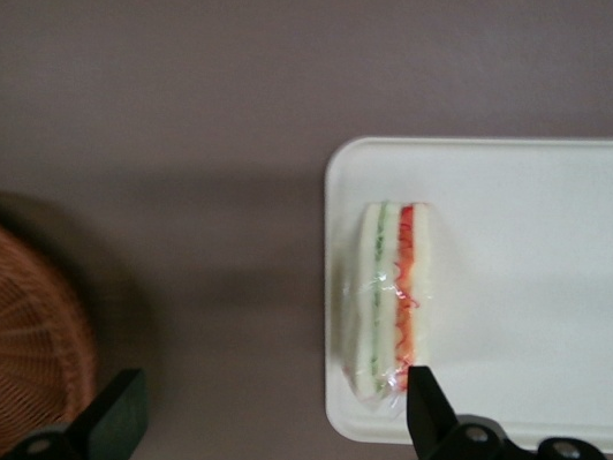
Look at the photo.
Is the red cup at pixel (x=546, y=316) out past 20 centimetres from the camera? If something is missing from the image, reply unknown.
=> unknown
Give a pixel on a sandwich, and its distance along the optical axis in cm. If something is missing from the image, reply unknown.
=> (x=394, y=294), 30 centimetres
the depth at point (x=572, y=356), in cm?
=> 36 centimetres.
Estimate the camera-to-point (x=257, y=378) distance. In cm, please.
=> 41 centimetres.
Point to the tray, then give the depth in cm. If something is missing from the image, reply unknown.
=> (x=561, y=289), 35 centimetres
